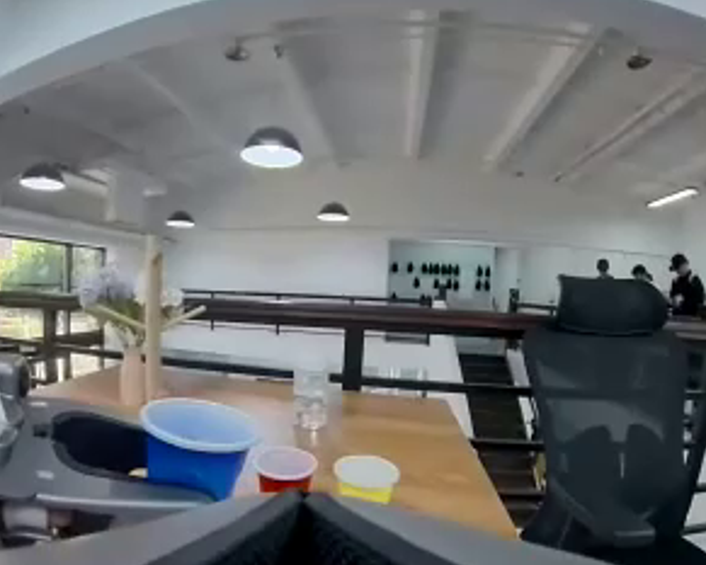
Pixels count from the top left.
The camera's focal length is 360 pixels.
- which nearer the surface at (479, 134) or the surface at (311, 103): the surface at (311, 103)
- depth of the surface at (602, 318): 3.0 ft
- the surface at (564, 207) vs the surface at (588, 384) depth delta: 18.2 ft
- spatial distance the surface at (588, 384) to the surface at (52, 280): 23.8 ft
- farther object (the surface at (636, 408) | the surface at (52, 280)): the surface at (52, 280)
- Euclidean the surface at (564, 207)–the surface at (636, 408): 21.8 ft
